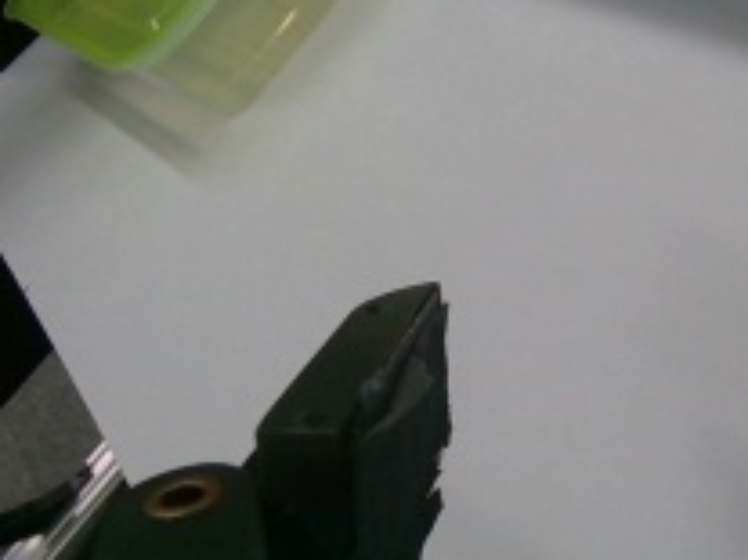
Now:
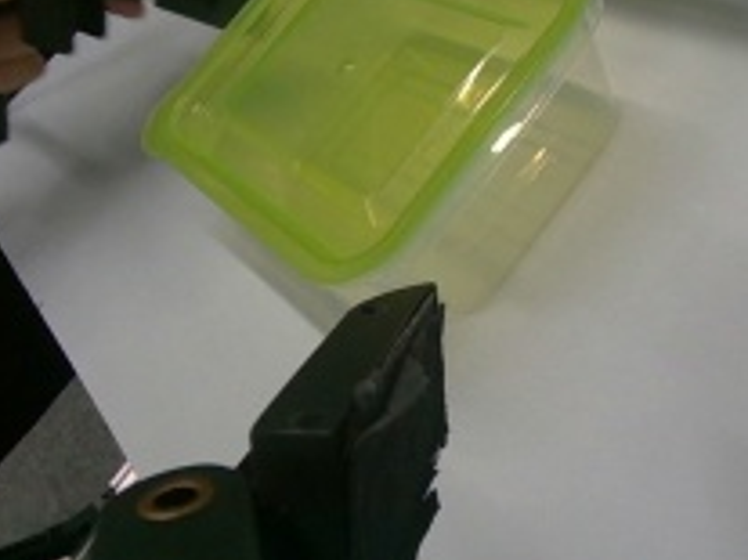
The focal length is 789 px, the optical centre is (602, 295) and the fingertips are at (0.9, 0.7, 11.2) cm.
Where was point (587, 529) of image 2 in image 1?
[575, 522]
